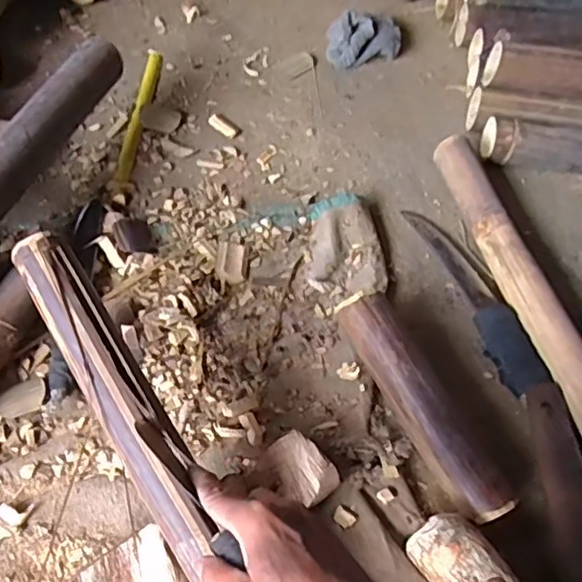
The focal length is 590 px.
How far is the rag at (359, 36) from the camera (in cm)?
89.7
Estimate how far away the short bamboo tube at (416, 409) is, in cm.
62.8
